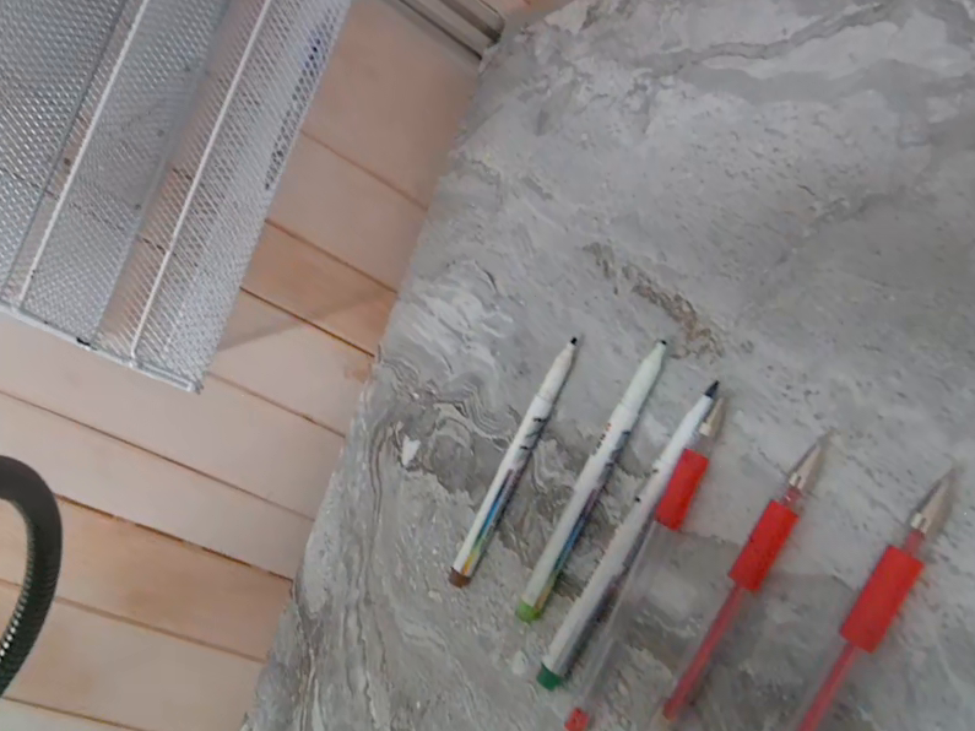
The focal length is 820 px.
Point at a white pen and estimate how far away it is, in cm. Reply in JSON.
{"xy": [651, 366], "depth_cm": 37.1}
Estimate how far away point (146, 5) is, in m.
0.526
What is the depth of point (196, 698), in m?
0.647
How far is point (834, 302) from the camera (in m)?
0.302
